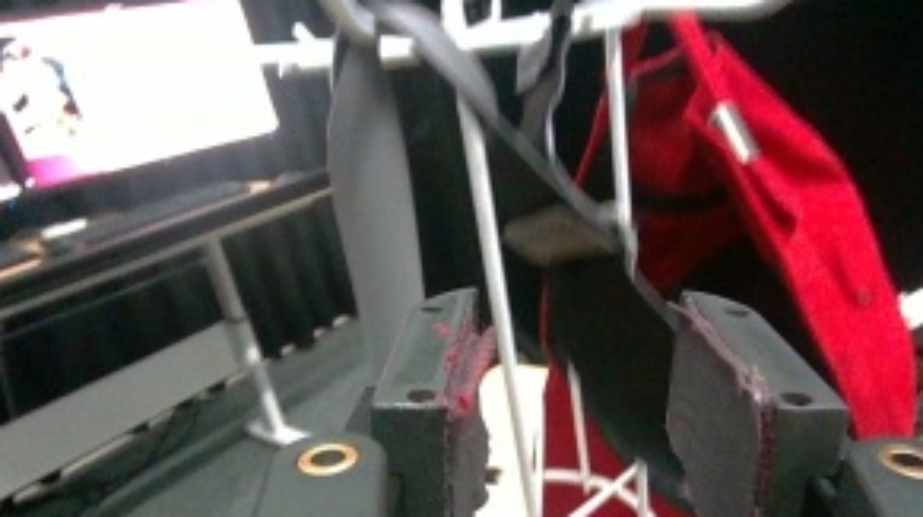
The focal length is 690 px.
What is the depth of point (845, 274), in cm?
28.2
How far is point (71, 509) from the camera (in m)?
1.83
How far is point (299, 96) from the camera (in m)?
2.43
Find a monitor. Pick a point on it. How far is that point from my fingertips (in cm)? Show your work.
Where the fingertips would meet: at (577, 367), depth ~ 11.2 cm
Monitor: at (118, 87), depth ~ 155.0 cm
Ahead = object depth - fingertip depth = 155.0 - 11.2 = 143.8 cm
Right of the fingertips ~ -90.2 cm
Down from the fingertips ~ -55.1 cm
Total distance = sqrt(ahead**2 + right**2 + down**2) = sqrt(143.8**2 + (-90.2)**2 + (-55.1)**2) = 178.5 cm
